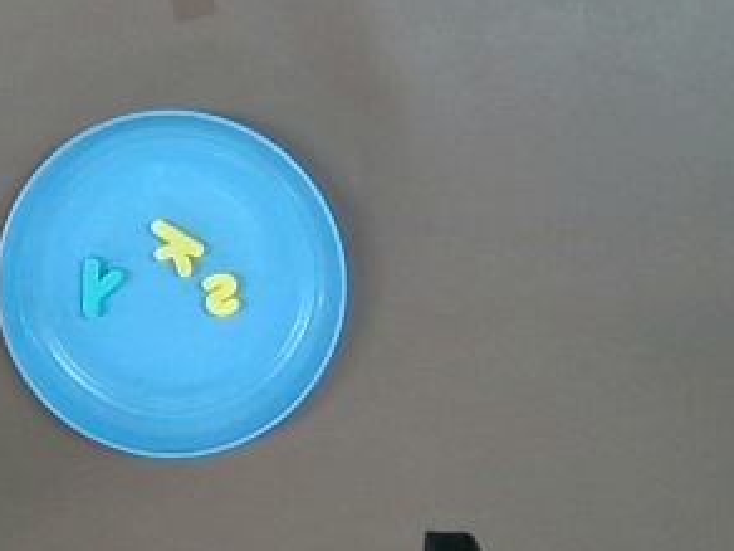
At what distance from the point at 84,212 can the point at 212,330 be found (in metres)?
0.101

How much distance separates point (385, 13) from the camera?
55.9cm

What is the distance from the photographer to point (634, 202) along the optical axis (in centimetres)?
59.8

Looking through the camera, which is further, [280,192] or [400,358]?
[400,358]

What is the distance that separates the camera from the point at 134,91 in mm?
543

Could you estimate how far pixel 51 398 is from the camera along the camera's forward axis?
0.545m

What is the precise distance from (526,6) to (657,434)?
0.864ft

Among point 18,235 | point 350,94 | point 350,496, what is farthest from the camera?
point 350,496

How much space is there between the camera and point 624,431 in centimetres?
61.8

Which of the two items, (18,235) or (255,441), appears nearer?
(18,235)

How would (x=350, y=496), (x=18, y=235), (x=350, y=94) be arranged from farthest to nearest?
(x=350, y=496)
(x=350, y=94)
(x=18, y=235)

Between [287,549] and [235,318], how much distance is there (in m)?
0.145

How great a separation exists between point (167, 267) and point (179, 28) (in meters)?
0.138

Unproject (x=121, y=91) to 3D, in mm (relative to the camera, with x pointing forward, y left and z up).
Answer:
(542, 140, 106)

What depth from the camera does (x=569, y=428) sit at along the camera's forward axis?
61.3 centimetres

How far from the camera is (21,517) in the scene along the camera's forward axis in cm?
57.2

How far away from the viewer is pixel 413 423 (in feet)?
1.963

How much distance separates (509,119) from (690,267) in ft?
0.453

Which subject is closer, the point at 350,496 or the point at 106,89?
the point at 106,89

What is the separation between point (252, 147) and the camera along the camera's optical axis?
1.784 feet

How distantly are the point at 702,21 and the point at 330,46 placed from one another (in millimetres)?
214

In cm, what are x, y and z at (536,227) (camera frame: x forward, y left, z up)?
(59.1, -9.7, 2.9)

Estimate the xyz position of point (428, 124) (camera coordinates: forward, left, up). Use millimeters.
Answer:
(572, -35, 88)
